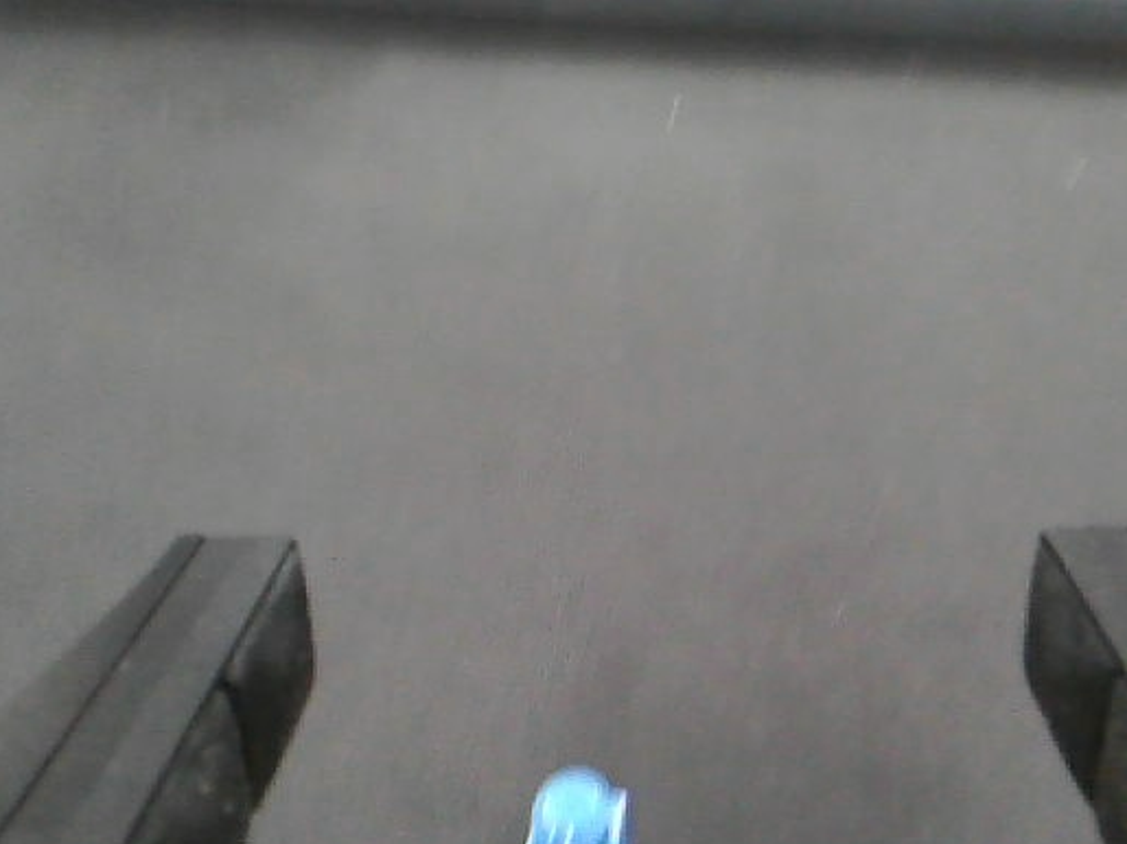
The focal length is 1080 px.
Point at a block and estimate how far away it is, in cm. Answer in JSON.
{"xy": [574, 827], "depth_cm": 37.2}
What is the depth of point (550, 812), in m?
0.37
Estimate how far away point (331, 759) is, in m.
0.45
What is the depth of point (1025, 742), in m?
0.46
